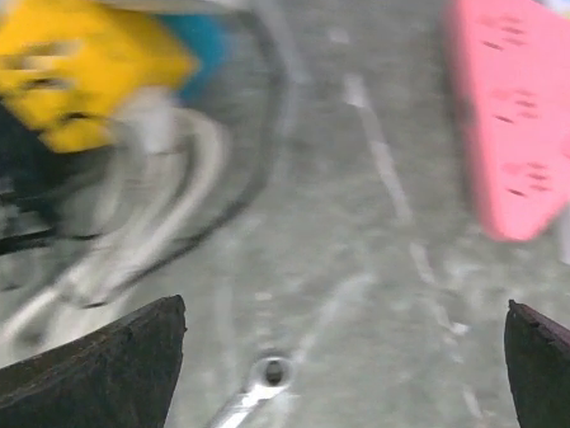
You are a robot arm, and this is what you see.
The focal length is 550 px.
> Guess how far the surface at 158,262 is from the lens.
about 32.9 cm
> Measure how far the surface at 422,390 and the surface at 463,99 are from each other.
about 18.4 cm
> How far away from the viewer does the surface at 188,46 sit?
about 31.1 cm
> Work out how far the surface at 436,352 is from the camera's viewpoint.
about 34.1 cm
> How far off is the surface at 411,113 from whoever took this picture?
about 35.0 cm
